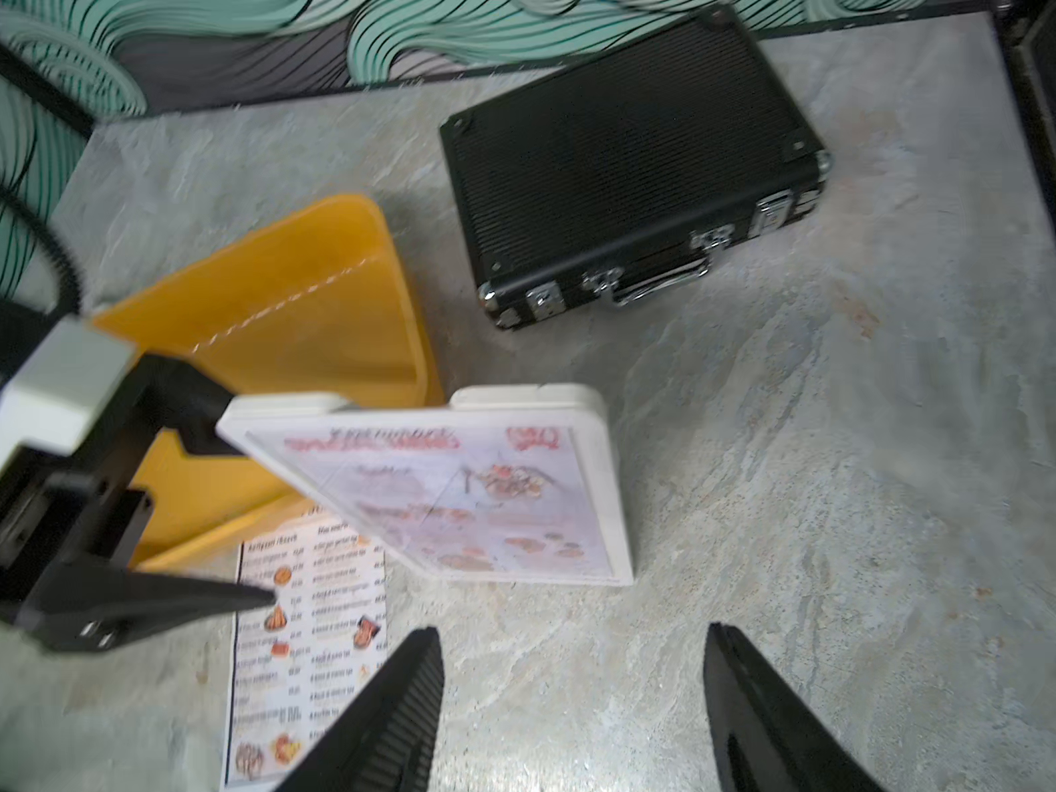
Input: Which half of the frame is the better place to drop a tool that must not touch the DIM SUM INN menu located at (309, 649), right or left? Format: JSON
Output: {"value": "right"}
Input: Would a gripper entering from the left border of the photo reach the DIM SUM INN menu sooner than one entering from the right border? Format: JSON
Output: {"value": "yes"}
